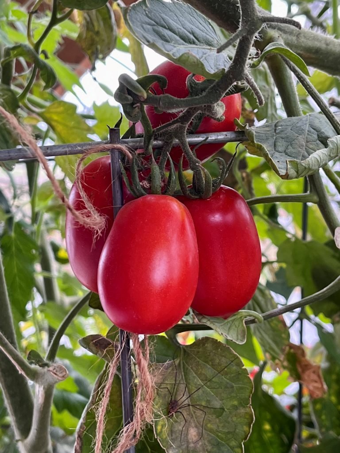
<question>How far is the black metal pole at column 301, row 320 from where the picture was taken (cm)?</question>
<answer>55 cm</answer>
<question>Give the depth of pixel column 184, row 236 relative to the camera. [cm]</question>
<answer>32 cm</answer>
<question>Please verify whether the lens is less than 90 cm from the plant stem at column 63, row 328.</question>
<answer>yes</answer>
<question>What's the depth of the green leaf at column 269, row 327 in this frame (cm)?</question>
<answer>49 cm</answer>
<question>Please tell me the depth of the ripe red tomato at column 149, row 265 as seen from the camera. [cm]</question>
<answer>31 cm</answer>
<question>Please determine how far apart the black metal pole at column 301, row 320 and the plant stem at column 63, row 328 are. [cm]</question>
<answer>24 cm</answer>
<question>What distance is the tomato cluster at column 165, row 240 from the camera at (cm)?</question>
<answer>32 cm</answer>
